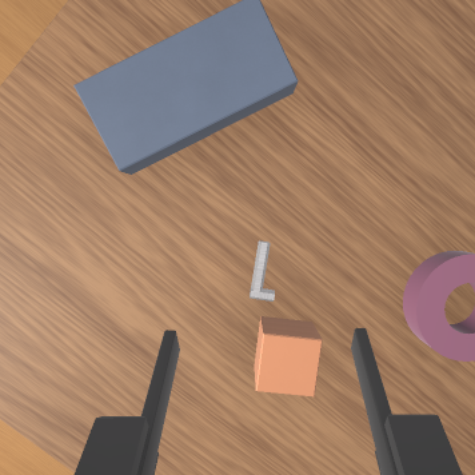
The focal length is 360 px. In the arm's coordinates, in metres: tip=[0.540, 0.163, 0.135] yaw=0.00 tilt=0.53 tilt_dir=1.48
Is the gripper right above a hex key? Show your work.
Hex key: pixel (260, 274)
Where the gripper would land: (257, 287)
Offset right in the image ≈ 0.003 m
Offset up in the image ≈ 0.009 m
Image right, in the arm's axes = (cos(yaw), sin(yaw)) = (cos(0.00), sin(0.00)) = (1.000, 0.000)
Image up, in the arm's axes = (-sin(yaw), cos(yaw)) = (0.000, 1.000)
Move = offset right × image right + offset up × image up = 0.003 × (1.000, 0.000) + 0.009 × (0.000, 1.000) = (0.003, 0.009) m
Target = tip + move = (0.540, 0.163) + (0.003, 0.009) = (0.543, 0.172) m
Distance to move = √(0.003² + 0.009²) = 0.009 m
Lined up (within 0.02 m)? 0.009 < 0.02, so yes
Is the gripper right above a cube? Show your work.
Cube: pixel (287, 356)
Where the gripper would land: (257, 287)
Offset right in the image ≈ 0.016 m
Offset up in the image ≈ -0.033 m
Image right, in the arm's axes = (cos(yaw), sin(yaw)) = (cos(0.00), sin(0.00)) = (1.000, 0.000)
Image up, in the arm's axes = (-sin(yaw), cos(yaw)) = (0.000, 1.000)
Move = offset right × image right + offset up × image up = 0.016 × (1.000, 0.000) + (-0.033) × (0.000, 1.000) = (0.016, -0.033) m
Target = tip + move = (0.540, 0.163) + (0.016, -0.033) = (0.556, 0.130) m
Distance to move = √(0.016² + (-0.033)²) = 0.037 m
Lined up (within 0.02 m)? 0.037 ≥ 0.02, so no
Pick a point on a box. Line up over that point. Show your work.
Box: pixel (188, 86)
Where the gripper would land: (257, 287)
Offset right in the image ≈ -0.037 m
Offset up in the image ≈ 0.118 m
Image right, in the arm's axes = (cos(yaw), sin(yaw)) = (cos(0.00), sin(0.00)) = (1.000, 0.000)
Image up, in the arm's axes = (-sin(yaw), cos(yaw)) = (0.000, 1.000)
Move = offset right × image right + offset up × image up = -0.037 × (1.000, 0.000) + 0.118 × (0.000, 1.000) = (-0.037, 0.118) m
Target = tip + move = (0.540, 0.163) + (-0.037, 0.118) = (0.503, 0.281) m
Distance to move = √((-0.037)² + 0.118²) = 0.124 m
Lined up before moving (within 0.02 m)? 0.124 ≥ 0.02, so no
